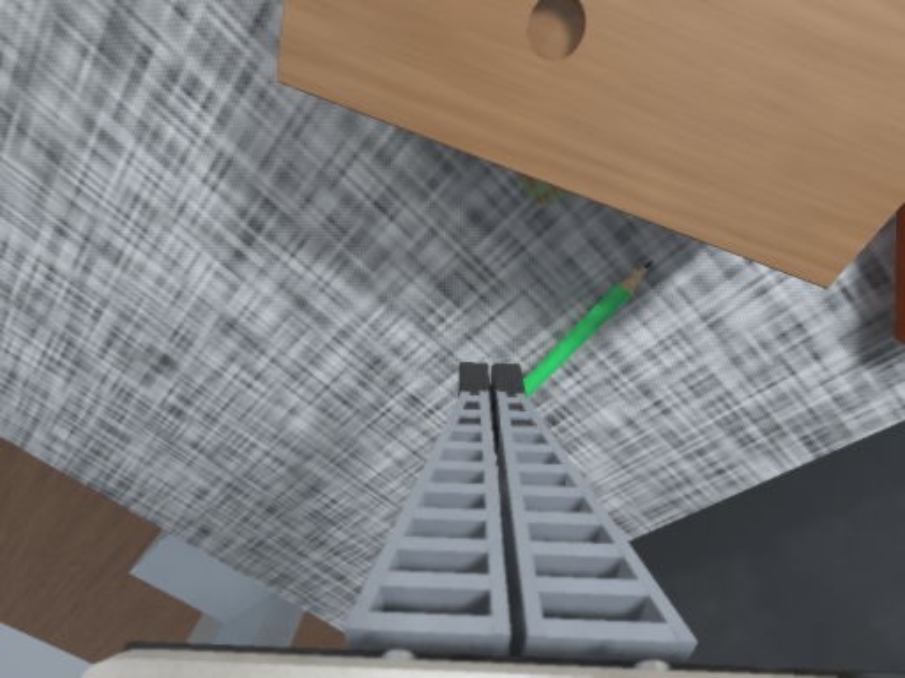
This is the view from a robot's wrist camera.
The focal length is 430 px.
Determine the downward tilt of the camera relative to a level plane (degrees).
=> 59
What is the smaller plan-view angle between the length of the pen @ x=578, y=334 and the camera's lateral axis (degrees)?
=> 57
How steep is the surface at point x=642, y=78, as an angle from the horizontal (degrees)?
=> 0
